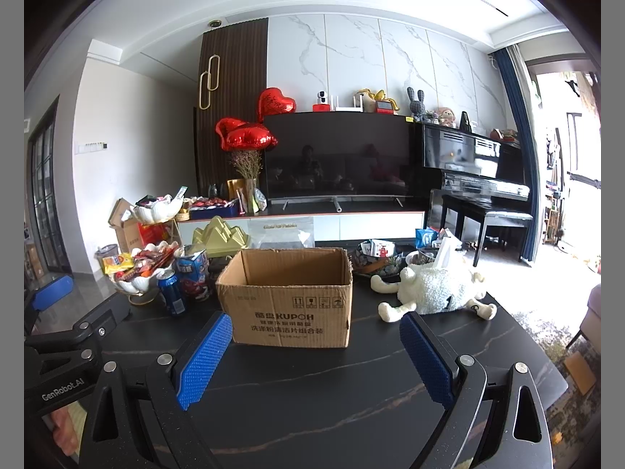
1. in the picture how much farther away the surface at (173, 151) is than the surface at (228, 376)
241.4 cm
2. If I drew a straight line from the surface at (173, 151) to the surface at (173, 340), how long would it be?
350.4 cm
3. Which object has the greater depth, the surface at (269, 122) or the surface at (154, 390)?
the surface at (269, 122)
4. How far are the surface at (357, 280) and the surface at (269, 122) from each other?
150.6 cm
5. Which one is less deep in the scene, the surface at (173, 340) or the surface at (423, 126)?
the surface at (173, 340)
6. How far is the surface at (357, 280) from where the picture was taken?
65.3 cm
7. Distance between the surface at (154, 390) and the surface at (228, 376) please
35.3 cm
